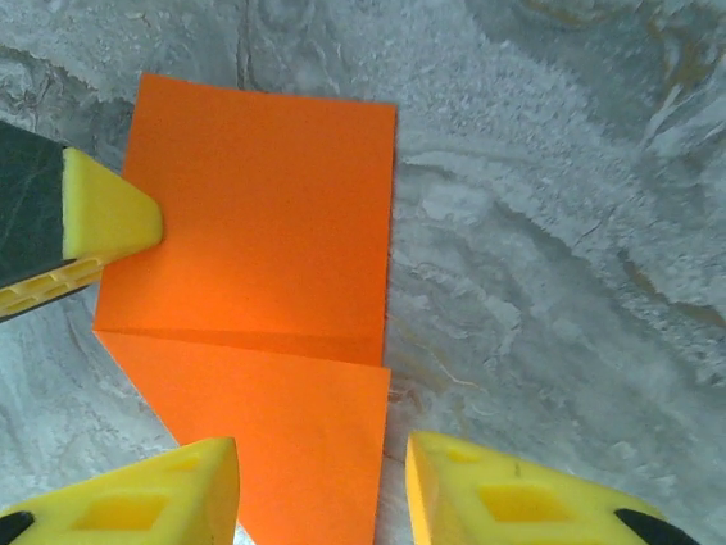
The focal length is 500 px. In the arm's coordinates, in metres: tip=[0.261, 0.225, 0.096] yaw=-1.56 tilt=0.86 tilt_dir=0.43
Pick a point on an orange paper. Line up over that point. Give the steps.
Orange paper: pixel (243, 326)
Spot straight below the gripper: (429, 448)
Gap right in the picture ≈ -0.056 m
Gap up in the picture ≈ 0.042 m
Picture right, in the arm's axes = (cos(yaw), sin(yaw)) = (cos(-1.56), sin(-1.56)) = (0.011, -1.000)
Picture up, in the arm's axes = (-sin(yaw), cos(yaw)) = (1.000, 0.011)
Move = gap right · picture right + gap up · picture up = -0.056 · (0.011, -1.000) + 0.042 · (1.000, 0.011) = (0.041, 0.056) m
Target = tip + move = (0.261, 0.225) + (0.041, 0.056) = (0.302, 0.281) m
Distance to move = √(0.041² + 0.056²) = 0.069 m
Lined up already (within 0.02 m)? 0.069 ≥ 0.02, so no
